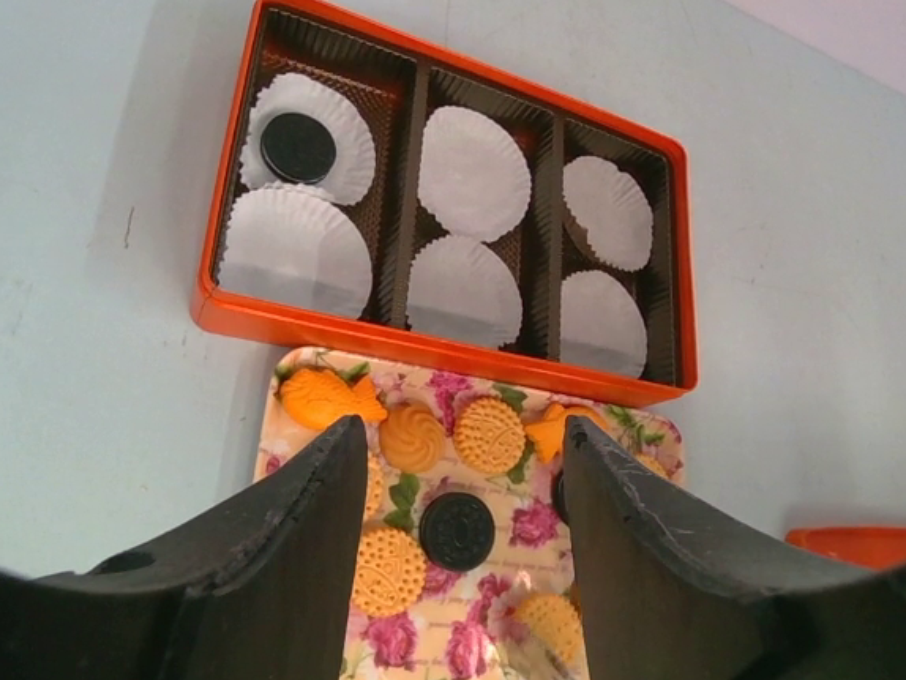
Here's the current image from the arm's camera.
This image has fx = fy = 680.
- How far is the orange cookie at (488,433) beyond where the jaws currently end, along the gripper axis (cm)?
= 15.0
- Q: how far are the fingertips from the black cookie at (455,527) (cm)?
= 26.5
- Does aligning the hand with the orange cookie at (488,433) involve moving right? Write 1 for yes and 0 for no.
= 1
- whats the distance gripper tips -> the orange box at (455,79)
Use cm.
= 36.3
